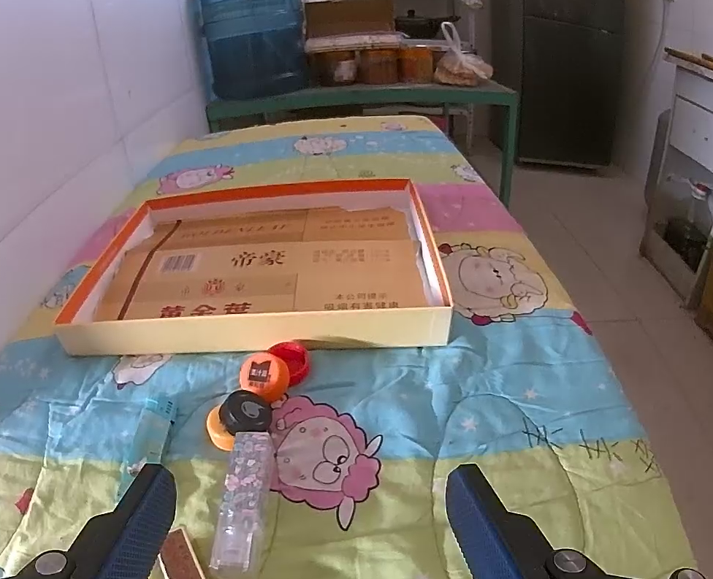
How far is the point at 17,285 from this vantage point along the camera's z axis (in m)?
0.358

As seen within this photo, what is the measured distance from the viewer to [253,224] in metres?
0.463

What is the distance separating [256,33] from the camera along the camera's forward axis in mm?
1011

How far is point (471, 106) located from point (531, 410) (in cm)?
214.8

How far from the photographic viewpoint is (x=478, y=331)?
0.321 meters

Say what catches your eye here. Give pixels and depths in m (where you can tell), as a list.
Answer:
- clear flowered lighter [244, 501]
- orange cap [220, 429]: 0.239 m
- red cap [289, 356]: 0.291 m
- teal lighter [157, 428]: 0.243 m
- shallow cream box [250, 335]: 0.298 m
- cartoon sheep cloth [505, 436]: 0.244 m

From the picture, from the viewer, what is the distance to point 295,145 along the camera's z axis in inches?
27.76

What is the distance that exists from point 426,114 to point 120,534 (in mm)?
1939

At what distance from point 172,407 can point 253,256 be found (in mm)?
175

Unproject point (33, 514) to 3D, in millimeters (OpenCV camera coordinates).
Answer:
(-193, 129, 193)

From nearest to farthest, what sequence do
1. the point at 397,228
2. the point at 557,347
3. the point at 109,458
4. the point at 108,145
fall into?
the point at 109,458, the point at 557,347, the point at 397,228, the point at 108,145

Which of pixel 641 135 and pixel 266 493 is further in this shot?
pixel 641 135

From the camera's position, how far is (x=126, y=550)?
70mm

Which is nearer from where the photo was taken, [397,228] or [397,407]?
[397,407]

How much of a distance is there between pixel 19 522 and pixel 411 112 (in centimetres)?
187.6

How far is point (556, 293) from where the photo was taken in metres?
0.358

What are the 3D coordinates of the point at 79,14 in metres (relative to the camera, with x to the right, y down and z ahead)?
(-0.362, -0.399, 0.451)

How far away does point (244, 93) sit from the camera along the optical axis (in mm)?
1076
